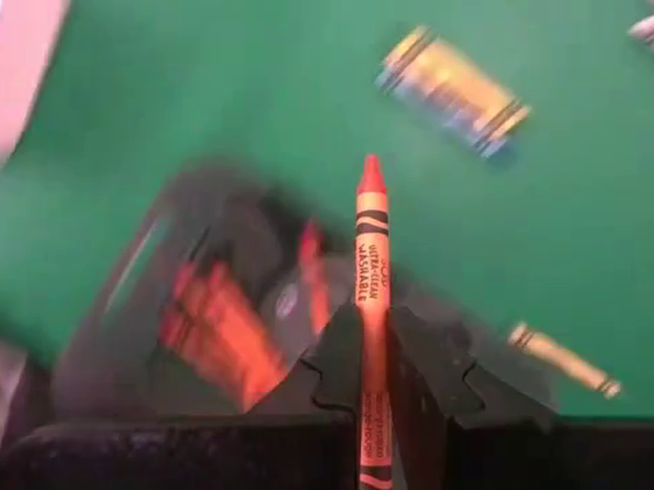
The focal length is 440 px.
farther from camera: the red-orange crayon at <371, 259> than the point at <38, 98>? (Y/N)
N
